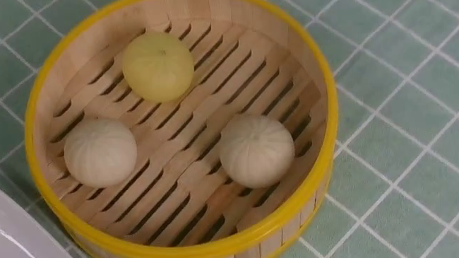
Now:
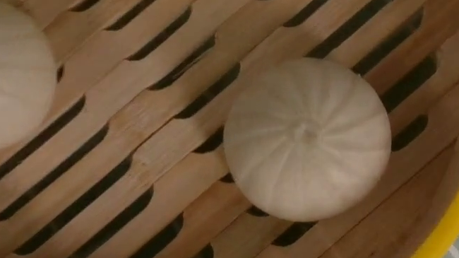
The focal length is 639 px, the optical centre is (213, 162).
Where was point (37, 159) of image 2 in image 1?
[130, 190]
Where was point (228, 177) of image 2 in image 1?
[226, 181]
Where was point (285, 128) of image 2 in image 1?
[247, 140]
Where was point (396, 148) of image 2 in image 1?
[300, 154]
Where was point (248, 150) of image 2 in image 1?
[232, 155]
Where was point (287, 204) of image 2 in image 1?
[253, 173]
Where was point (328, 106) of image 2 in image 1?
[263, 128]
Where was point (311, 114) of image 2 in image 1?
[256, 132]
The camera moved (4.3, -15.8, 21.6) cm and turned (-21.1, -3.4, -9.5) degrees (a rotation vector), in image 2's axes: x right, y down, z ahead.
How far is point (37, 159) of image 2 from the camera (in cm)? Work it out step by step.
Match in image 1: (130, 190)
Lens distortion: small
Without the rotation = (130, 190) rotated by (21.1, 3.4, 9.5) degrees = (182, -63)
Parallax in y = -63 − 159 = -222 px
Pixels from centre = -63 − 162 = -225 px
Depth = (focal length × move down − pixels from centre × move ahead) / parallax = (639 × (-15.8) − (-225) × 21.6) / (-222) = (-10096.2 − (-4860)) / (-222) = -5236.2 / (-222) = 23.6 cm
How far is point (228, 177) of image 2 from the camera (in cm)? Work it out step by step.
Match in image 1: (226, 181)
Lens distortion: small
Without the rotation = (226, 181) rotated by (21.1, 3.4, 9.5) degrees = (283, -57)
Parallax in y = -57 − 177 = -234 px
Pixels from centre = -57 − 162 = -219 px
Depth = (focal length × move down − pixels from centre × move ahead) / parallax = (639 × (-15.8) − (-219) × 21.6) / (-234) = (-10096.2 − (-4730.4)) / (-234) = -5365.8 / (-234) = 22.9 cm
